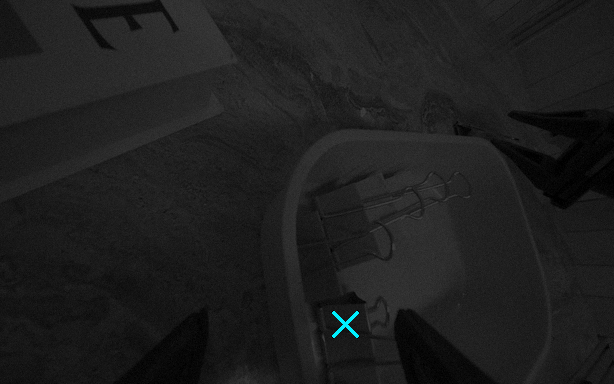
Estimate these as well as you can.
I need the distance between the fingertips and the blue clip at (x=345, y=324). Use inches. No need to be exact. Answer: approx. 2 in
